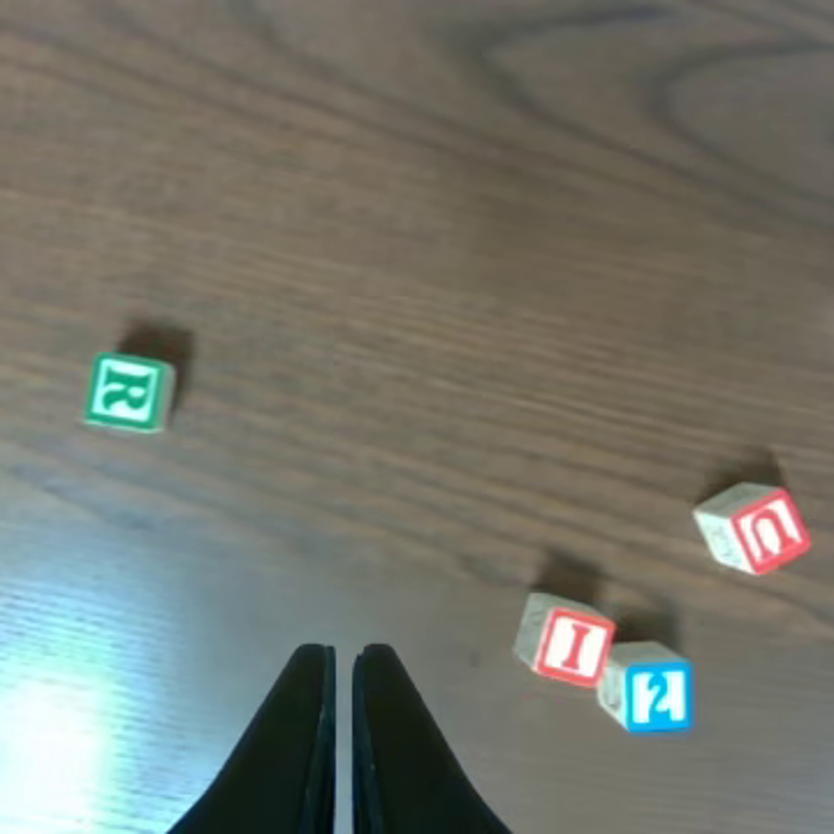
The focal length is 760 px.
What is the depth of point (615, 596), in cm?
35.9
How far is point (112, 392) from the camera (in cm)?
31.2
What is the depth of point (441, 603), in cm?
35.3
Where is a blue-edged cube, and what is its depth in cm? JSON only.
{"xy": [645, 693], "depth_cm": 32.8}
